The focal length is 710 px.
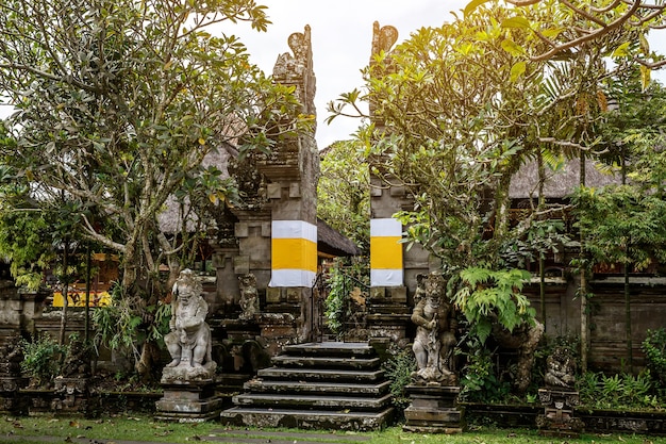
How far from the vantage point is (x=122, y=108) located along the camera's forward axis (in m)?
9.28

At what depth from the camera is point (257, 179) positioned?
11375 mm

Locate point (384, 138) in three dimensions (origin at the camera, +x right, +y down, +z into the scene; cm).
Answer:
(65, -104, 891)

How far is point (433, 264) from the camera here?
415 inches

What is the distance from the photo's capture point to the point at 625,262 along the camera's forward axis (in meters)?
9.04

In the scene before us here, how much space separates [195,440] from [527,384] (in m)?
4.19

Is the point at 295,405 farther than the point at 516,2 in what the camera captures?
Yes

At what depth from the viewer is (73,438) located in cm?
791

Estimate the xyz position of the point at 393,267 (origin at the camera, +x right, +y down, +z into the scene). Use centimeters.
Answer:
(91, 69, 1071)

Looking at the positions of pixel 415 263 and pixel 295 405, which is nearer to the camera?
pixel 295 405

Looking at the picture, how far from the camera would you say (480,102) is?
8.89 m

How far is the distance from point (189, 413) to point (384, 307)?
323 cm

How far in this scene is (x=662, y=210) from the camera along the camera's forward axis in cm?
881

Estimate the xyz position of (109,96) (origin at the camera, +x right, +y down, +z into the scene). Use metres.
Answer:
(-2.97, -1.66, 9.40)

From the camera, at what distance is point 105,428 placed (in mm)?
8578

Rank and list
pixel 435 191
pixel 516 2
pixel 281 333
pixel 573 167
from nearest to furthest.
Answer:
pixel 516 2 → pixel 435 191 → pixel 281 333 → pixel 573 167

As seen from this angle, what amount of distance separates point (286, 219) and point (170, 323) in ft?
8.34

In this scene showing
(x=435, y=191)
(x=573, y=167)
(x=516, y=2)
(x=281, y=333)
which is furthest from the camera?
(x=573, y=167)

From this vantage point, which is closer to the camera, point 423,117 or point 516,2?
point 516,2

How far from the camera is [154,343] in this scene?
10602mm

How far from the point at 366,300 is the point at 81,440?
311 inches

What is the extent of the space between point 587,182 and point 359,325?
5353 millimetres

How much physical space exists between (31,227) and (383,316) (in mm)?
5548
